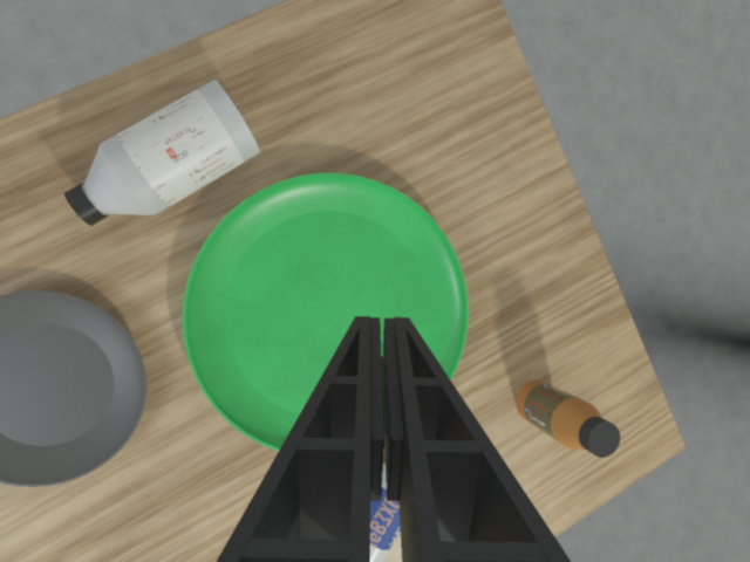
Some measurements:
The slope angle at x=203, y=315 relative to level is 25°.
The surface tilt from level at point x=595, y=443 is 1°.
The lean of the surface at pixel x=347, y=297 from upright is 90°.
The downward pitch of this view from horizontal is 77°.
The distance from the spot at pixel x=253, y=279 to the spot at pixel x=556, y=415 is 29.1 centimeters.
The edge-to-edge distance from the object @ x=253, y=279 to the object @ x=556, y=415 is 8.3 centimeters.
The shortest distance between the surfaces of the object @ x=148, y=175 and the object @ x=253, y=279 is 2.5 centimeters.
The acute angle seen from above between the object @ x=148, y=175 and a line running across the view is 33°.
